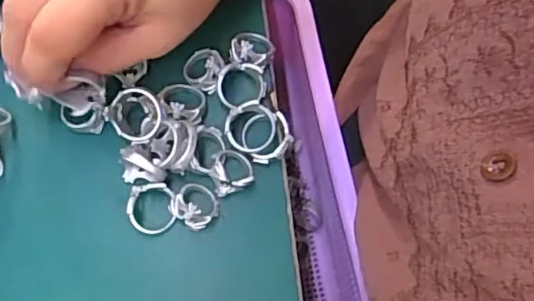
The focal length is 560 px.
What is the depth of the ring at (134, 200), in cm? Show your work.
Opposite edges: (151, 183), (151, 235)
Real span ~ 2.6 cm
Apparent span = 235 - 183 = 52 px
Depth = focal length * real span / apparent span = 560 * 2.6 / 52 = 28.0 cm
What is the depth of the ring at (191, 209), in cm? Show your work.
Opposite edges: (196, 183), (196, 230)
Real span ~ 2.3 cm
Apparent span = 230 - 183 = 47 px
Depth = focal length * real span / apparent span = 560 * 2.3 / 47 = 27.4 cm
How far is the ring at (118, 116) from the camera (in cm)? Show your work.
Opposite edges: (107, 114), (162, 114)
Real span ~ 2.7 cm
Apparent span = 162 - 107 = 55 px
Depth = focal length * real span / apparent span = 560 * 2.7 / 55 = 27.5 cm
